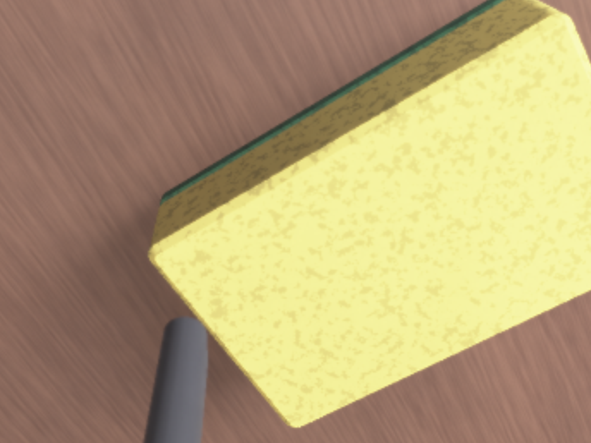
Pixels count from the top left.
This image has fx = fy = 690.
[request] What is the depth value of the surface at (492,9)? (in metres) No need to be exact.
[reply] 0.18
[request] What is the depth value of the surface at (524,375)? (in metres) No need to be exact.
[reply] 0.25
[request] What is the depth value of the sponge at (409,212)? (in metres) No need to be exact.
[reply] 0.17
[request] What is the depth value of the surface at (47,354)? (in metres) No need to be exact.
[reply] 0.23
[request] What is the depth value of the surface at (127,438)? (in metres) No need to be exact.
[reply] 0.25
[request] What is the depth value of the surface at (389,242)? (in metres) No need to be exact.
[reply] 0.18
